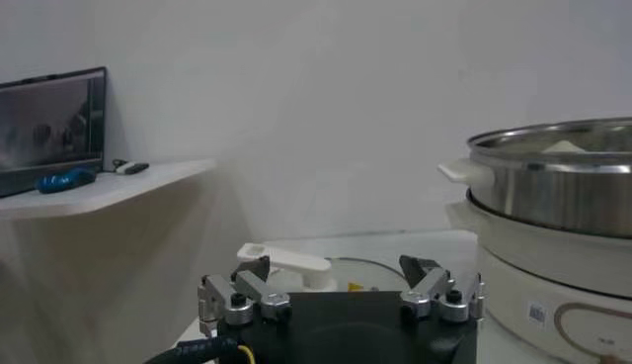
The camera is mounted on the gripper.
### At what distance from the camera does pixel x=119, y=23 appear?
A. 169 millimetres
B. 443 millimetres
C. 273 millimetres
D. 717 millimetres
D

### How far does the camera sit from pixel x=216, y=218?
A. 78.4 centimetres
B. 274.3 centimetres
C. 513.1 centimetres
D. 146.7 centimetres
A

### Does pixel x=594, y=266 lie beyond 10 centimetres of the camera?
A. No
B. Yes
B

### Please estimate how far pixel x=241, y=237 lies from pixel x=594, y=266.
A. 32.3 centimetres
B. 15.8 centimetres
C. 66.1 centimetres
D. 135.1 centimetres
C

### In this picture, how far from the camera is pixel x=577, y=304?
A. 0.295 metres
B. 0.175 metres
A

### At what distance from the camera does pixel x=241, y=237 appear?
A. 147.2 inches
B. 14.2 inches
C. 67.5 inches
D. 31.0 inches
D

